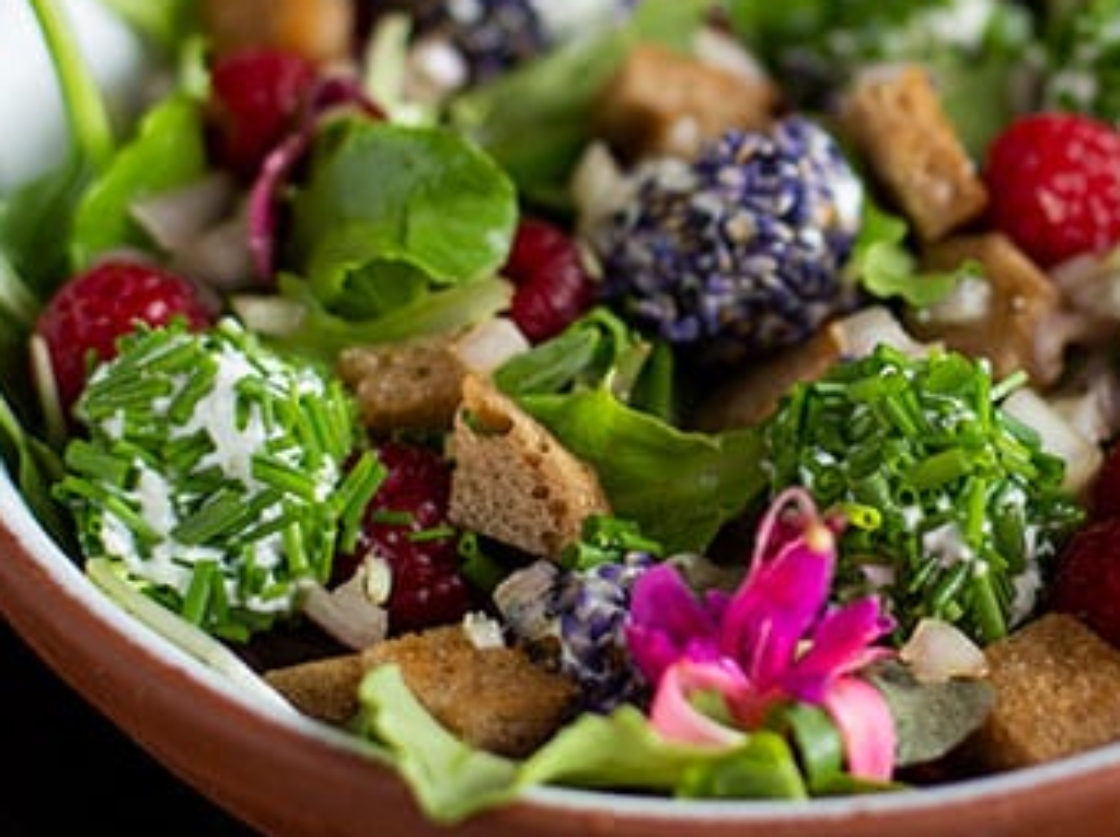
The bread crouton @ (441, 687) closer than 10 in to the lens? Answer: no
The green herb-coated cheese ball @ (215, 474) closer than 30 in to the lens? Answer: yes
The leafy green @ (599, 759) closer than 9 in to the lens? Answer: no
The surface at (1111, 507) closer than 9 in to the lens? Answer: no
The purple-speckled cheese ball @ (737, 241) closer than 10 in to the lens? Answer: no
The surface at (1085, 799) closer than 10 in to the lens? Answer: no
